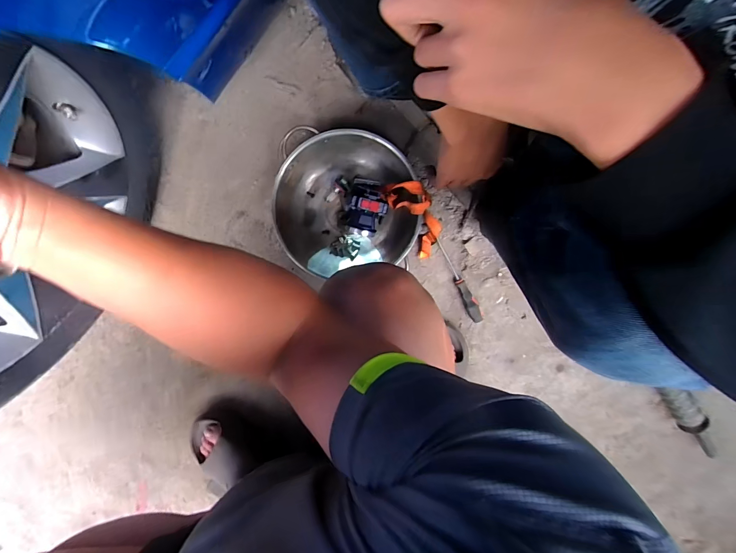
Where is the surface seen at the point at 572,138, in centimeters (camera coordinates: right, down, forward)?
(10.3, -6.9, 17.8)

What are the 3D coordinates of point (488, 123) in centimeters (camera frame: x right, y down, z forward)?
(10.6, -13.4, 31.1)

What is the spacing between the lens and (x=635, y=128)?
6.17 inches

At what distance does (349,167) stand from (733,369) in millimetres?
594

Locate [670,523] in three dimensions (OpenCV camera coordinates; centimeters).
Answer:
(76.2, 62.2, 89.3)

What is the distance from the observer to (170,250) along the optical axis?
0.867ft

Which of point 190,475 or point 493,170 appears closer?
point 493,170

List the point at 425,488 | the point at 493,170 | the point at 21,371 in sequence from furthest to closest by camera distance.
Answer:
the point at 21,371 > the point at 493,170 > the point at 425,488

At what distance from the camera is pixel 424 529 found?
18.0cm

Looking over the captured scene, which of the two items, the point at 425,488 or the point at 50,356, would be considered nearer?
the point at 425,488

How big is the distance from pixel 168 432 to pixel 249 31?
2.389 ft

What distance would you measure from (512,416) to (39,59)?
569mm

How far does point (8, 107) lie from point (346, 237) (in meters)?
0.471

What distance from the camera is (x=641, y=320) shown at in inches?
8.65

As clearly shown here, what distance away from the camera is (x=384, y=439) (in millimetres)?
223

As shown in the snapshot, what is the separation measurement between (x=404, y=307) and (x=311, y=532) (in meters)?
0.205

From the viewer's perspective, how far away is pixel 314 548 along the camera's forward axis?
0.723 feet

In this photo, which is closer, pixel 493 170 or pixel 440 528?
pixel 440 528

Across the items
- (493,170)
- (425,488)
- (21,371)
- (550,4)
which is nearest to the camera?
(550,4)

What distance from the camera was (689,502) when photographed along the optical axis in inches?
33.68

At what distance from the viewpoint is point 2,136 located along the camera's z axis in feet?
1.219

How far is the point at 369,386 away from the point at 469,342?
51.7 centimetres

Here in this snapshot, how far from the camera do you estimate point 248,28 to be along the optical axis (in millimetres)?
418
